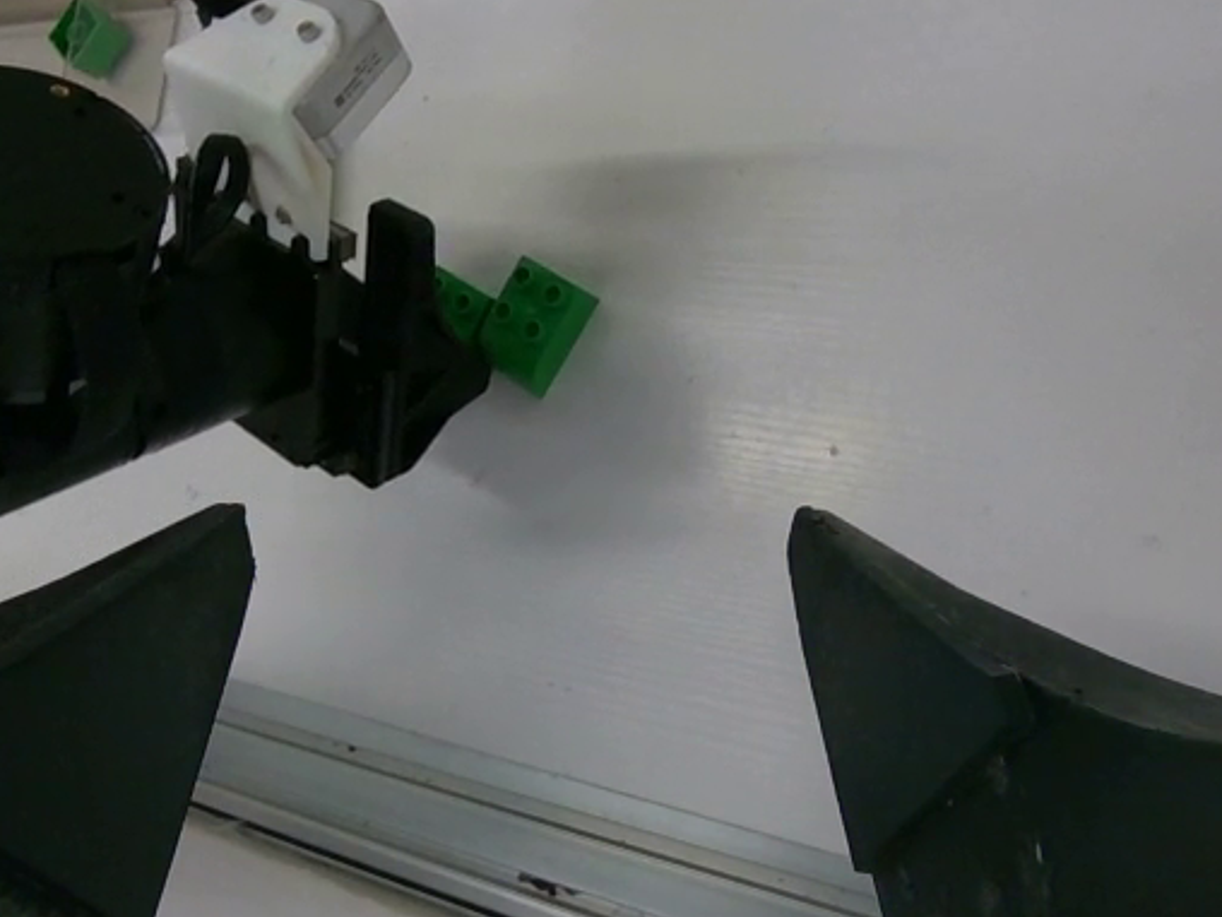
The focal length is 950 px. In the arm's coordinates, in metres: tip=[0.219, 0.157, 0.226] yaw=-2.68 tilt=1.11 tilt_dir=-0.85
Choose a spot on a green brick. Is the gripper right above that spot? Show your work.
Green brick: at (535, 326)
Spot straight below the gripper: (819, 556)
Offset right in the image: about -0.101 m
Offset up in the image: about 0.089 m
Image right, in the arm's axes = (cos(yaw), sin(yaw)) = (cos(-2.68), sin(-2.68)) = (-0.895, -0.445)
Image up, in the arm's axes = (-sin(yaw), cos(yaw)) = (0.445, -0.895)
Move = offset right * image right + offset up * image up = -0.101 * (-0.895, -0.445) + 0.089 * (0.445, -0.895) = (0.130, -0.035) m
Target = tip + move = (0.219, 0.157) + (0.130, -0.035) = (0.349, 0.122) m
Distance to move = sqrt(0.130^2 + (-0.035)^2) = 0.135 m
Lined up (within 0.02 m)? 0.135 >= 0.02, so no
